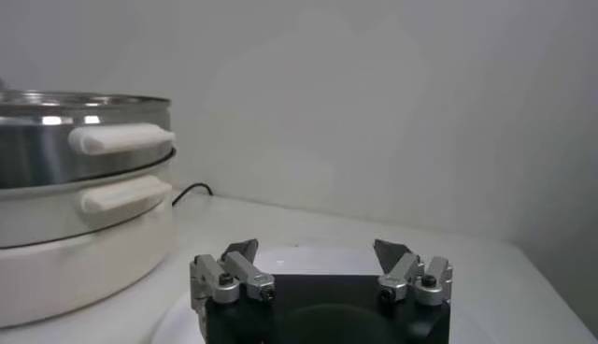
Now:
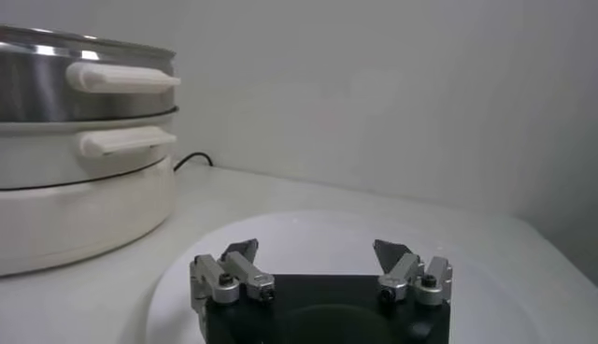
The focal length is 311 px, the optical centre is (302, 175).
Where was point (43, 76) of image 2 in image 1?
[47, 144]
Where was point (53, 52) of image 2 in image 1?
[57, 121]
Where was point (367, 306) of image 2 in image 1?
on the gripper
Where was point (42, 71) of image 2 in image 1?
[46, 140]
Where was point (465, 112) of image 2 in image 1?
[455, 145]
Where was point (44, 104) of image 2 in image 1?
[48, 168]
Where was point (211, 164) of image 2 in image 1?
[211, 194]
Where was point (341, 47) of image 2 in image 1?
[333, 83]
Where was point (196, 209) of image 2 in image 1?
[194, 246]
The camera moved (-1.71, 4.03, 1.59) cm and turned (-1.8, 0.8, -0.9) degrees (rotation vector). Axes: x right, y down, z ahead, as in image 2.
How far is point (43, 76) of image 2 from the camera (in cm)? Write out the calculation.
Match in image 1: (47, 144)
Lens distortion: small
Without the rotation = (47, 144) rotated by (1.8, -0.8, 0.9) degrees = (39, 130)
Parallax in y = 130 - 76 = 54 px
Pixels from centre = 130 - 175 = -45 px
Depth = (focal length * move down - pixels from centre * move ahead) / parallax = (311 * 4.03 - (-45) * 1.59) / 54 = (1253.33 - (-71.55)) / 54 = 1324.88 / 54 = 24.5 cm
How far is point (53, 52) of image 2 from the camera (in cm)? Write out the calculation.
Match in image 1: (57, 121)
Lens distortion: small
Without the rotation = (57, 121) rotated by (1.8, -0.8, 0.9) degrees = (49, 106)
Parallax in y = 106 - 52 = 54 px
Pixels from centre = 106 - 175 = -69 px
Depth = (focal length * move down - pixels from centre * move ahead) / parallax = (311 * 4.03 - (-69) * 1.59) / 54 = (1253.33 - (-109.71)) / 54 = 1363.04 / 54 = 25.2 cm
